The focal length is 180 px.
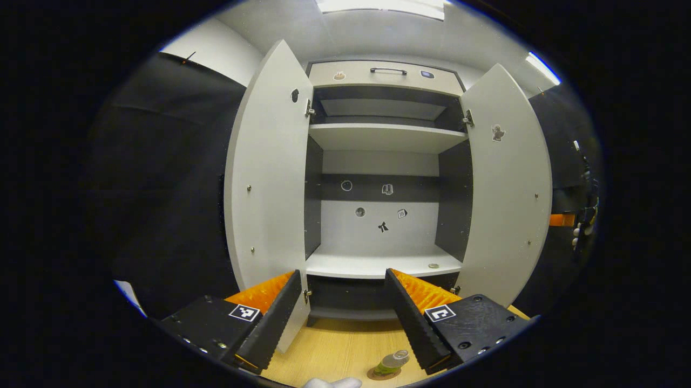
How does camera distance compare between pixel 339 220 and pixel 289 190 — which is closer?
pixel 289 190

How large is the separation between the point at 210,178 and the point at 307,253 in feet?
2.23

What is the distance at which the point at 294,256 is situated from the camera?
0.36 metres

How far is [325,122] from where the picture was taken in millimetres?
649

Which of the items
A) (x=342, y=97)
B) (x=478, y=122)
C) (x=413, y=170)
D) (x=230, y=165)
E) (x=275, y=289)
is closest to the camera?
(x=275, y=289)

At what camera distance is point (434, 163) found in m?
0.63

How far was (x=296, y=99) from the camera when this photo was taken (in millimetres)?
326

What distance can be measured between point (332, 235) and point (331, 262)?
0.610ft

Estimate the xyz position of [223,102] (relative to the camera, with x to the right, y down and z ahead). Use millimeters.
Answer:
(-687, -602, 649)

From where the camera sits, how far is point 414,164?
2.103 feet

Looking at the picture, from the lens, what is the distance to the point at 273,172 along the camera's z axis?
272 millimetres

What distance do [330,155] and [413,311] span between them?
65.0 cm

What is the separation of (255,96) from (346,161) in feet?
1.62

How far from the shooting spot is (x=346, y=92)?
1.522ft

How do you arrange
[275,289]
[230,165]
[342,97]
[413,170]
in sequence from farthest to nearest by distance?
[413,170] > [342,97] > [230,165] > [275,289]

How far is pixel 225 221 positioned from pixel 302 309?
1.228 feet

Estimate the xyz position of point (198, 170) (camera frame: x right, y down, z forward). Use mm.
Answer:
(-715, -143, 603)

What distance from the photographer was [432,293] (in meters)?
0.09

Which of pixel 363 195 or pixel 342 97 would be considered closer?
pixel 342 97

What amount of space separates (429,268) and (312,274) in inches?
13.27

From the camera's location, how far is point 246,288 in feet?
0.59

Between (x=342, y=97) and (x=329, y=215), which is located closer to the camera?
(x=342, y=97)

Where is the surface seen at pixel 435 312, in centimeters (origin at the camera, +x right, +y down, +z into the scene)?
(5.0, 7.3, 6.3)
